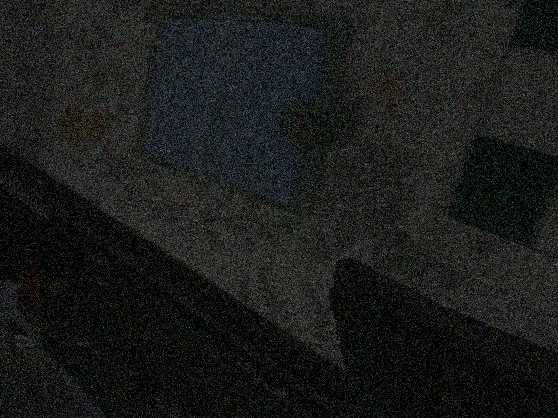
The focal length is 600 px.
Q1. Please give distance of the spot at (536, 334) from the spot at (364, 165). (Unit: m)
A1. About 0.104 m.

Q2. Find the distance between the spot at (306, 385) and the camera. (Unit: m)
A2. About 0.338 m.

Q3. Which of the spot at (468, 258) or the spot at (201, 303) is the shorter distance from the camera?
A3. The spot at (468, 258).

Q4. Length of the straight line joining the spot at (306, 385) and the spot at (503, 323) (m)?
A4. About 0.115 m.

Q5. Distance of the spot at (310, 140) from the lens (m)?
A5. About 0.290 m.

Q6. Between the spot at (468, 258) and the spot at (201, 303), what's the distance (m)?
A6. About 0.181 m.

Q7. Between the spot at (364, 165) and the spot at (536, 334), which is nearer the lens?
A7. The spot at (536, 334).

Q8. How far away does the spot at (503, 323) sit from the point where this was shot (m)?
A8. About 0.269 m.

